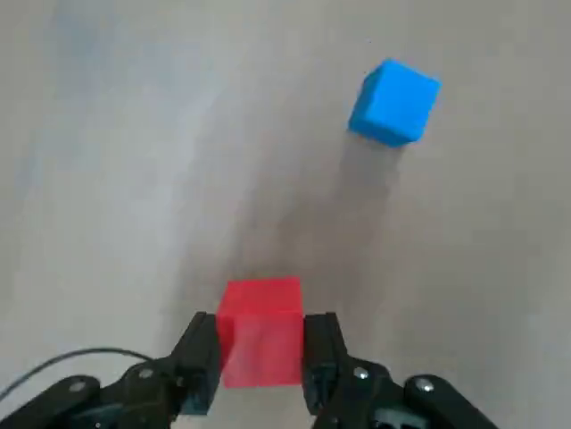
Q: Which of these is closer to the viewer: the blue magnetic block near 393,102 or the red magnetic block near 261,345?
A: That's the red magnetic block.
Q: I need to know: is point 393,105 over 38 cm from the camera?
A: no
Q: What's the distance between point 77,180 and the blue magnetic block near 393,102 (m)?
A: It's about 0.190 m.
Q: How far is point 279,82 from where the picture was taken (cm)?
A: It's roughly 21.6 cm from the lens.
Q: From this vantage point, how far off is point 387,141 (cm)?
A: 21.9 cm.
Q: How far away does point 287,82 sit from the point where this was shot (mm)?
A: Point 287,82 sits about 216 mm away.
